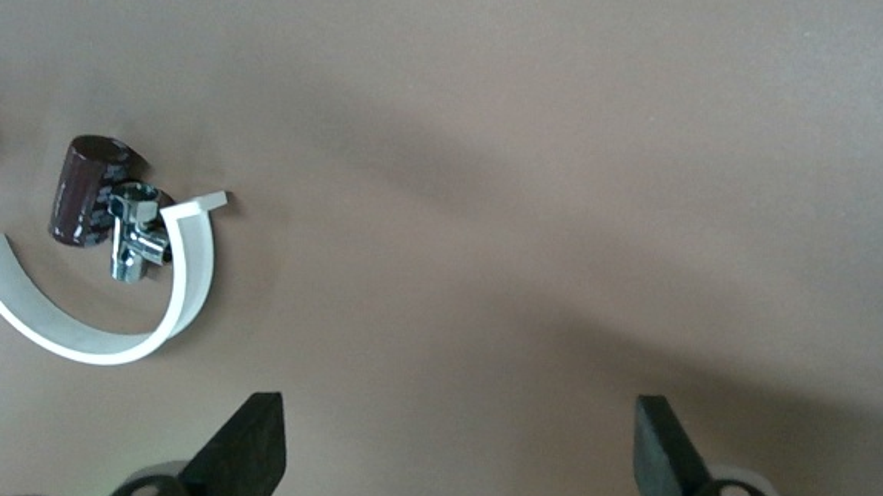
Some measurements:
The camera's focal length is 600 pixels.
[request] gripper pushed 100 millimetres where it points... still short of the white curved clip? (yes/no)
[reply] Yes
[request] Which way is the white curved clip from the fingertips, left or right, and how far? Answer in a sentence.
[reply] Centering the tool tip on the white curved clip calls for a sideways translation of 289 millimetres to the left.
